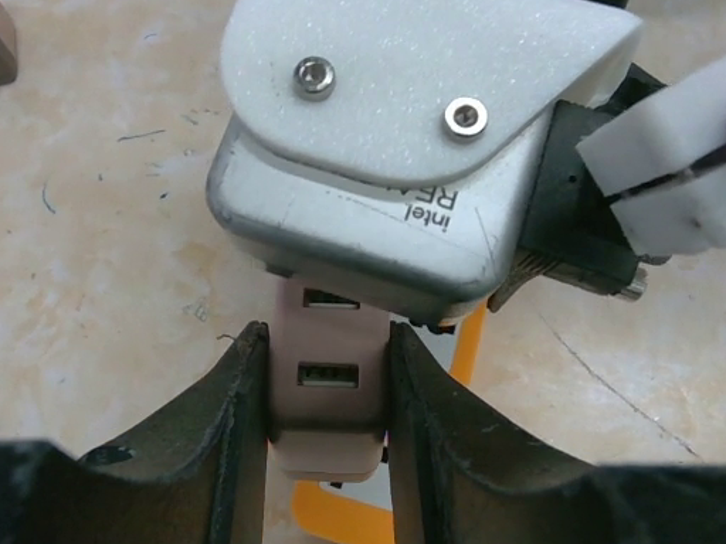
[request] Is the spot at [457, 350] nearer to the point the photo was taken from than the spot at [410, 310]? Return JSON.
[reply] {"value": false}
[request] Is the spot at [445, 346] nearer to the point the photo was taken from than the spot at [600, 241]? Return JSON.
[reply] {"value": false}
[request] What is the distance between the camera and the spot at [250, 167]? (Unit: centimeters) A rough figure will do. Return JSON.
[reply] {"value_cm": 8}
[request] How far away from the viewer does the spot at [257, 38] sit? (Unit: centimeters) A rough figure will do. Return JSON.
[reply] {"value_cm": 8}
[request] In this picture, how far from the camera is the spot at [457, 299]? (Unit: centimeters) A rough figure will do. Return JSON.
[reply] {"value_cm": 8}
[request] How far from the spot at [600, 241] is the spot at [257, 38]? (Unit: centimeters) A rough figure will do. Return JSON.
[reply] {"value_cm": 5}
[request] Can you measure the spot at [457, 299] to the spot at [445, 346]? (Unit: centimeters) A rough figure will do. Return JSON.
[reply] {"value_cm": 14}
